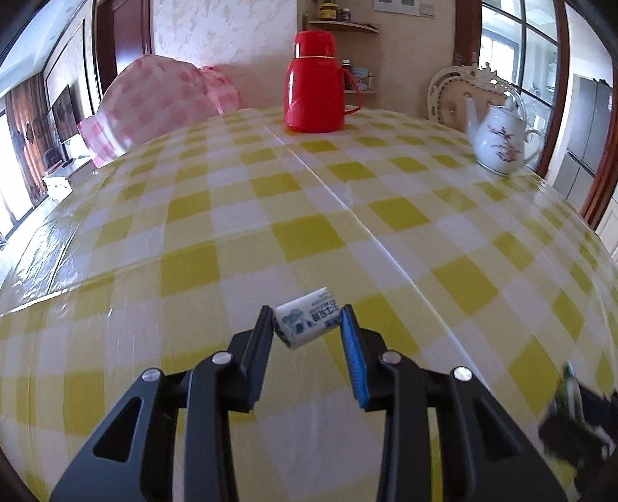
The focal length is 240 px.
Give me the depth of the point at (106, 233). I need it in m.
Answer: 0.238
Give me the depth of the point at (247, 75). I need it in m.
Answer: 0.942
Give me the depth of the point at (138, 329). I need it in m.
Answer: 0.148
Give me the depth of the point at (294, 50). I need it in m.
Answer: 0.381
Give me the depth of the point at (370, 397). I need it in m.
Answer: 0.064
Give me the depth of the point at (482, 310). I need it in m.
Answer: 0.162
